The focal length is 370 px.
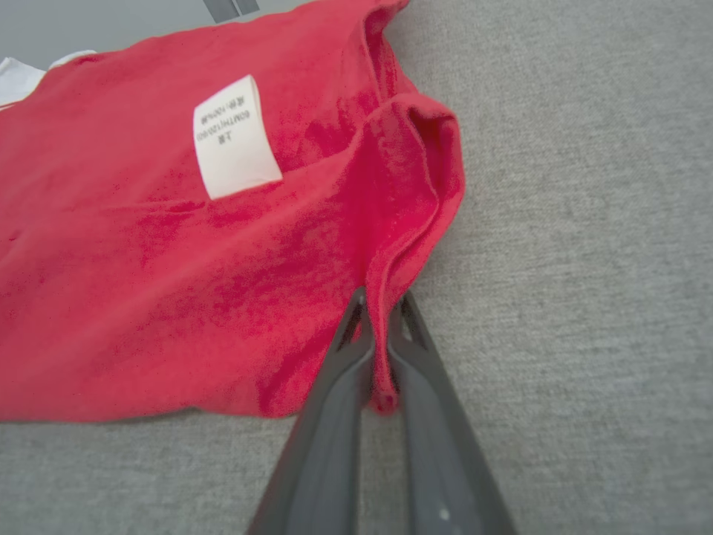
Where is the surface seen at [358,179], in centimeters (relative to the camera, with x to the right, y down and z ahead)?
(0.1, -2.5, 10.3)

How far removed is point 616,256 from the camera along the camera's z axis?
0.315 feet

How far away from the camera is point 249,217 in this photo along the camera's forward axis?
0.397 ft

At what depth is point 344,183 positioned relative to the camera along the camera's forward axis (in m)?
0.102

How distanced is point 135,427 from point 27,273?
0.075m

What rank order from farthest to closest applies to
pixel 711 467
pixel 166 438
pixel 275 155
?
pixel 275 155 → pixel 166 438 → pixel 711 467

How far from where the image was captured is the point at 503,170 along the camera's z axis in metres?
0.120

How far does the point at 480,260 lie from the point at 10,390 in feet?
0.509

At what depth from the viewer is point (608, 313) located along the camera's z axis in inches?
3.54

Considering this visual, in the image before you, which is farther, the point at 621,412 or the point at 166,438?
the point at 166,438

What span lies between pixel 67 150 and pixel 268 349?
0.159m

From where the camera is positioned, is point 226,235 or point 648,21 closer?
point 226,235

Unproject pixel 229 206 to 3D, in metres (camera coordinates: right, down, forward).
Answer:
(-0.042, -0.020, 0.124)

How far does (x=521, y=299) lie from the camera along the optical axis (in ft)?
0.320

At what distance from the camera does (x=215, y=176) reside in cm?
12.1

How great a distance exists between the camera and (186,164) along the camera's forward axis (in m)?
0.142

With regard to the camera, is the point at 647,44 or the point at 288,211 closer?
the point at 288,211

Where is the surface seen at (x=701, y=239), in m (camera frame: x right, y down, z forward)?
(0.091, -0.007, 0.092)

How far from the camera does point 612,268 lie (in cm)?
9.5

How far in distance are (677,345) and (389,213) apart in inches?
3.05

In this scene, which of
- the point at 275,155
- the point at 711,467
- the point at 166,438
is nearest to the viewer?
the point at 711,467

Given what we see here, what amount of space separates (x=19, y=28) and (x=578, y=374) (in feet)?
2.863

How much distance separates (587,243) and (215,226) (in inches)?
4.52
